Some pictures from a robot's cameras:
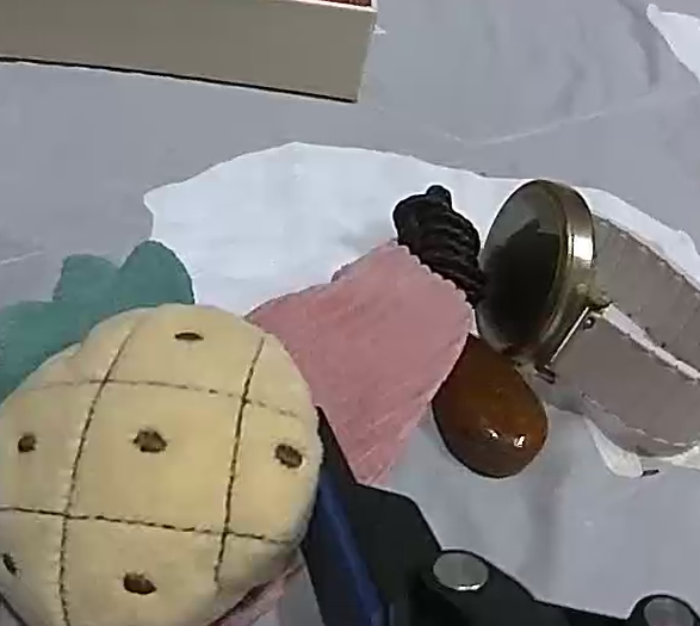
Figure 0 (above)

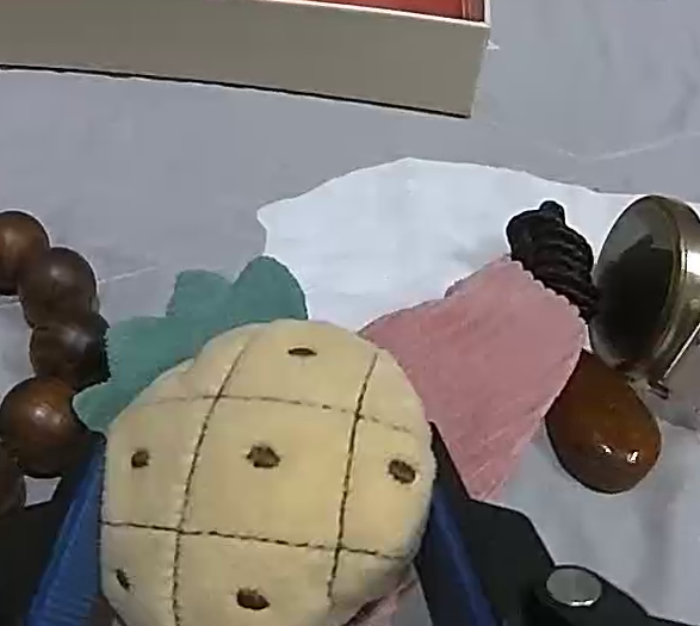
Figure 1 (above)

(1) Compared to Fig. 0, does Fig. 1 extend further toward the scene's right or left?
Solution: left
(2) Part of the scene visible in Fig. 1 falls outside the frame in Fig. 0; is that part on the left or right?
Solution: left
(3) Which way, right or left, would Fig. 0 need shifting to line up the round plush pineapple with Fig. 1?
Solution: right
